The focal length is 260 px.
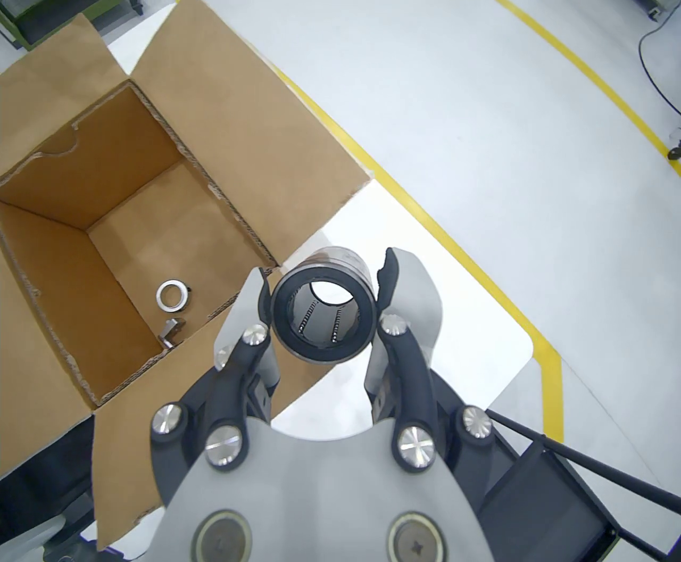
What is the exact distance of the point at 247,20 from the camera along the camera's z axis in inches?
47.90

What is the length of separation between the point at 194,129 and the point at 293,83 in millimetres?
1154

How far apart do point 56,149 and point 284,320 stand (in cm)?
40.3

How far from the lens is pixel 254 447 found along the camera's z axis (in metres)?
0.058

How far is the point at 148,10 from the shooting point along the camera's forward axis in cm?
116.8

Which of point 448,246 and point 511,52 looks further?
point 511,52

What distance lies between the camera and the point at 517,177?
3.720ft

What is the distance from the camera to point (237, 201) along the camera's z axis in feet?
0.838

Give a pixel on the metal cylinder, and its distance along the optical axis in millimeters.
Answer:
(322, 314), 137 millimeters

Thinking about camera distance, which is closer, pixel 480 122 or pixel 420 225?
pixel 420 225

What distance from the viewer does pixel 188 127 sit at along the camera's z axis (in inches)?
10.37

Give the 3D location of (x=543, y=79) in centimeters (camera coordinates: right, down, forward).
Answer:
(118.4, -104.4, 124.7)

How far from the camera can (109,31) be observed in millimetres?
1134

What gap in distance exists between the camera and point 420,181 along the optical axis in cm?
110.7

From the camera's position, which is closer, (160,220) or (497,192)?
(160,220)

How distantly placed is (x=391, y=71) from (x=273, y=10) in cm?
69.9

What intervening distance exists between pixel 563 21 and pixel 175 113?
2.434 m

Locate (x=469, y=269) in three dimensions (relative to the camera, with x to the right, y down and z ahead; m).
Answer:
(0.594, 0.000, 1.049)
